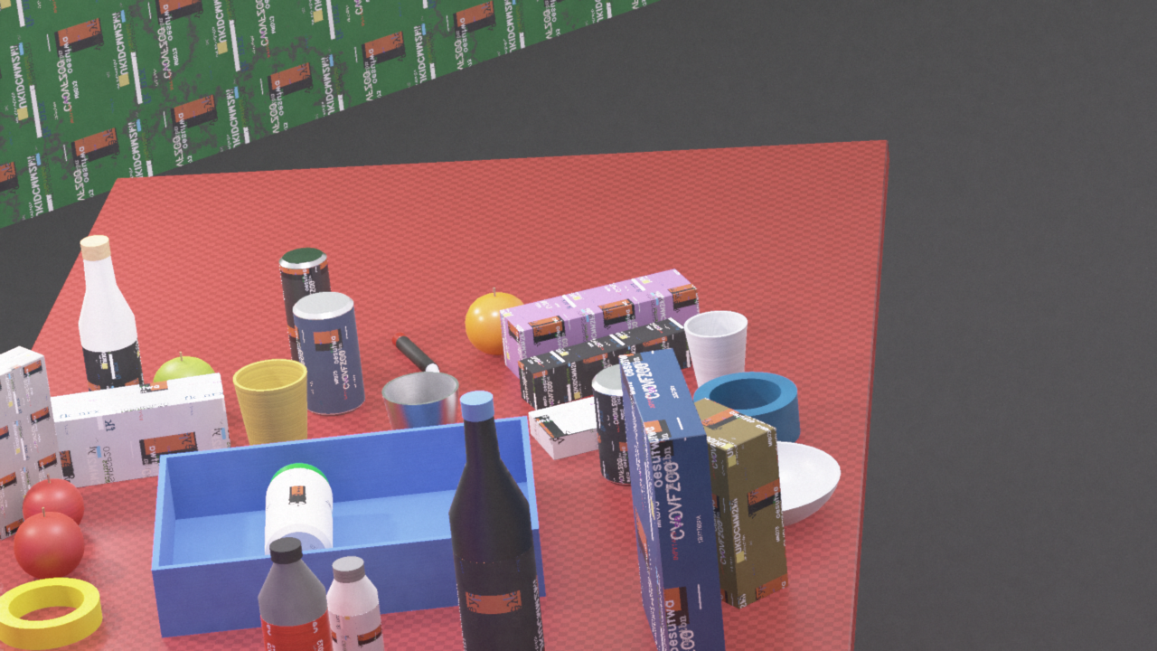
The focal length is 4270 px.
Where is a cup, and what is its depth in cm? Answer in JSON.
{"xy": [717, 344], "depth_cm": 453.9}
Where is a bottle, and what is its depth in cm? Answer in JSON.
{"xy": [107, 324], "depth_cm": 454.3}
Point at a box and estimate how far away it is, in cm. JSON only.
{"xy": [672, 504], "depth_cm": 389.9}
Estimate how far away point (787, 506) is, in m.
4.32
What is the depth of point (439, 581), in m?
4.18
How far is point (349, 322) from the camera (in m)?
4.59
